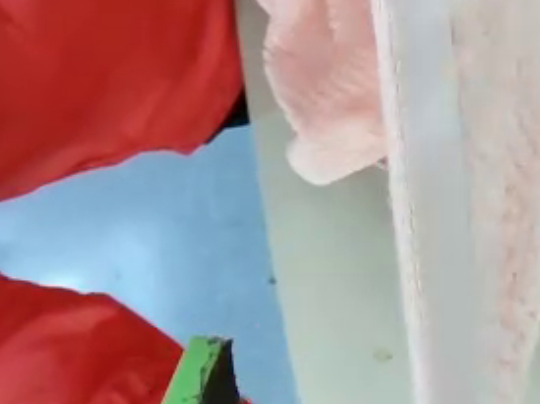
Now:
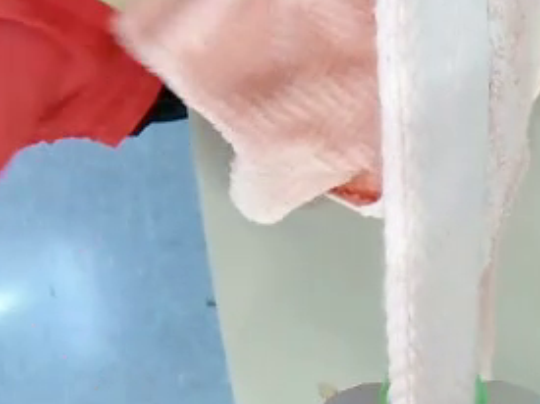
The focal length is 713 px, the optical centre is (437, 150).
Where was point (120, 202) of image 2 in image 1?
[181, 185]
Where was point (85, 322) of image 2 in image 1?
[148, 303]
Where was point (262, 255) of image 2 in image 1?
[319, 228]
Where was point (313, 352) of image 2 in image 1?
[368, 319]
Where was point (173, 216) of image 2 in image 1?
[234, 197]
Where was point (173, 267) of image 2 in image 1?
[234, 247]
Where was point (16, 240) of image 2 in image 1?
[79, 224]
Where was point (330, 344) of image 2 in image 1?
[385, 311]
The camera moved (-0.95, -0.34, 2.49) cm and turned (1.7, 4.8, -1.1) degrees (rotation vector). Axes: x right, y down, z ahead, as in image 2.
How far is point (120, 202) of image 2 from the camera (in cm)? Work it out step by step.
Same point in image 1: (181, 185)
Lens distortion: too large to triangulate
Estimated depth ≈ 175.6 cm
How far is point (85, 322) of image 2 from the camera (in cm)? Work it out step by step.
Same point in image 1: (148, 303)
Lens distortion: too large to triangulate
Estimated depth ≈ 190.5 cm
